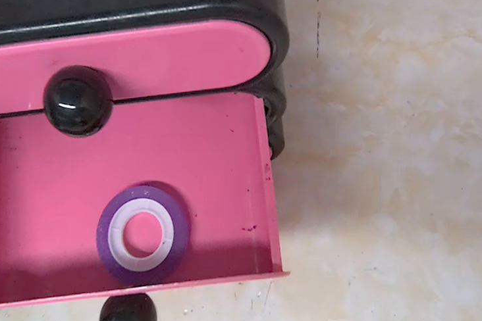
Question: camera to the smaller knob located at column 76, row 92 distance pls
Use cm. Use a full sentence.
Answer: The distance between the lens and the smaller knob located at column 76, row 92 is 19.3 centimeters.

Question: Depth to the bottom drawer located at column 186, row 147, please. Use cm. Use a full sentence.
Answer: The estimated depth of the bottom drawer located at column 186, row 147 from the camera is 27.6 centimeters.

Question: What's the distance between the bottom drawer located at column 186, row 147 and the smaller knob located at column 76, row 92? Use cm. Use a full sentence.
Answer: The direct distance between the bottom drawer located at column 186, row 147 and the smaller knob located at column 76, row 92 works out to 9.5 centimeters.

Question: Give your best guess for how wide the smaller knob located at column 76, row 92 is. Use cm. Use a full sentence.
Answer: To grasp the smaller knob located at column 76, row 92, the gripper must open about 2.9 centimeters.

